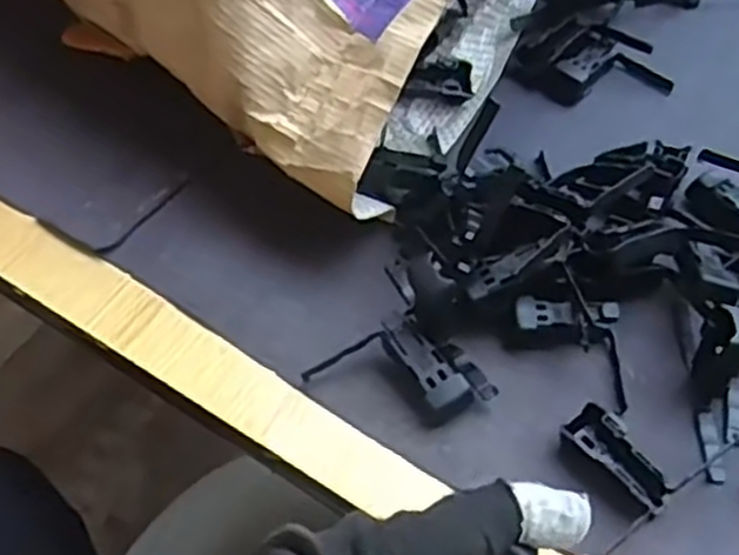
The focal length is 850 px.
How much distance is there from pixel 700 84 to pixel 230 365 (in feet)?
0.97

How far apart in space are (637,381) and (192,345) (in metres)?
0.19

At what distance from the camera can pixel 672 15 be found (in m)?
0.50

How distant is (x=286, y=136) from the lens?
0.37m

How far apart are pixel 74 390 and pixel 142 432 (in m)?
0.08

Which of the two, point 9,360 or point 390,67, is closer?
point 390,67

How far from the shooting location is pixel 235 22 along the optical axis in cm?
35.7

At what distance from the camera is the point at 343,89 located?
35.9 cm

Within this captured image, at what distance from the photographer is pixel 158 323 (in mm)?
383

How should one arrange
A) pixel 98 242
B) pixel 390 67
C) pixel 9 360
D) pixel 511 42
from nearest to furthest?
pixel 390 67 < pixel 98 242 < pixel 511 42 < pixel 9 360

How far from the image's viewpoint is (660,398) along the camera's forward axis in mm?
354

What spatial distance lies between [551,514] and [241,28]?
22.9 cm

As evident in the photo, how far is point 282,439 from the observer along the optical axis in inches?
13.76

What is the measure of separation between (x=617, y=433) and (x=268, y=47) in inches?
8.32

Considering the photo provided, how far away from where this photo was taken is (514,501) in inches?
9.68

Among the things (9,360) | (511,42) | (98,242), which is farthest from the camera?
(9,360)

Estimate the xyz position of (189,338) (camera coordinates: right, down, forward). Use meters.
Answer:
(-0.078, 0.026, 0.379)

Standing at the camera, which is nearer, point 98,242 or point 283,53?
point 283,53

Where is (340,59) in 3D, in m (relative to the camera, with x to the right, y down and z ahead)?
(-0.012, -0.093, 0.369)

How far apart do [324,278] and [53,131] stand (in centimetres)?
16.6

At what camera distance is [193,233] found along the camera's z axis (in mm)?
408

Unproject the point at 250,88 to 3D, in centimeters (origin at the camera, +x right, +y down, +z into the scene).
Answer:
(-4.9, -7.8, 36.3)
